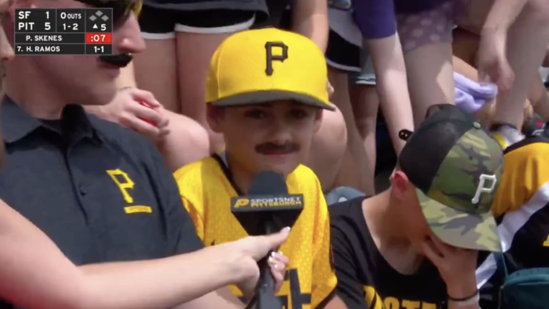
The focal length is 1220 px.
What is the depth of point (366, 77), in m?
2.489
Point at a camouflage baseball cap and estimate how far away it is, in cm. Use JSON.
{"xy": [455, 177], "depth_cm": 190.6}
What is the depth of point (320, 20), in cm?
219.6
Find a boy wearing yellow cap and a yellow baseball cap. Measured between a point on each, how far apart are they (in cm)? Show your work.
Boy wearing yellow cap: pixel (269, 140), depth: about 177.9 cm
Yellow baseball cap: pixel (267, 70), depth: about 178.2 cm
Gap in the image plane: about 10.3 cm
Depth gap = 178.2 - 177.9 = 0.3 cm
Straight-line distance = sqrt(gap in the image plane^2 + depth gap^2) = sqrt(10.3^2 + 0.3^2) = 10.3 cm
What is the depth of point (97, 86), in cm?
154.7
